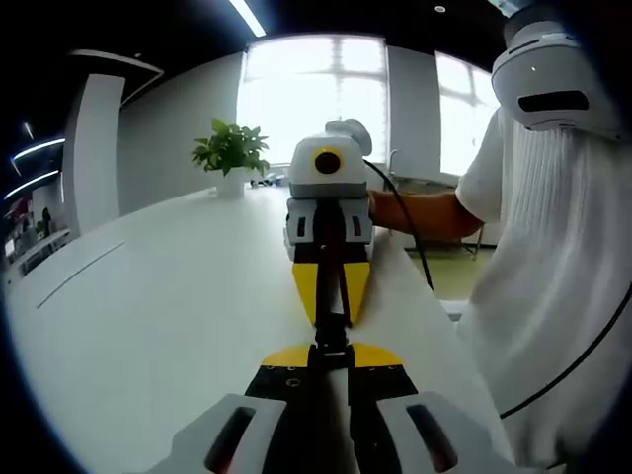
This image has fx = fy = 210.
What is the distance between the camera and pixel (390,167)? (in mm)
2105 mm

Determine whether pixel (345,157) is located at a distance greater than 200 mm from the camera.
no

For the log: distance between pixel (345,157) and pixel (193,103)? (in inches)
114.9 in

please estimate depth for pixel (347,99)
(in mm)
1922 mm

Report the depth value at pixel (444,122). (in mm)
1909 mm

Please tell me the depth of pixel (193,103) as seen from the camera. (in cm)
175.2 cm

